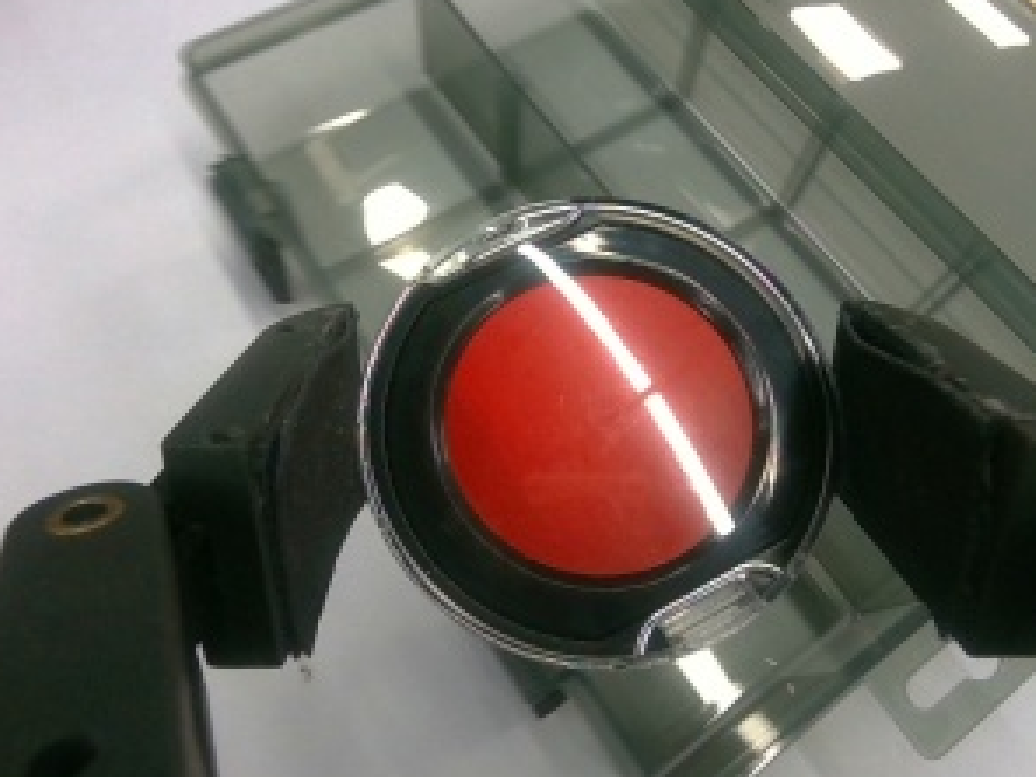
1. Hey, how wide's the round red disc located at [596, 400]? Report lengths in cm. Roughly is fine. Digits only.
4
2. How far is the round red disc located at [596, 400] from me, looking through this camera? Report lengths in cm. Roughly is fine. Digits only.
9
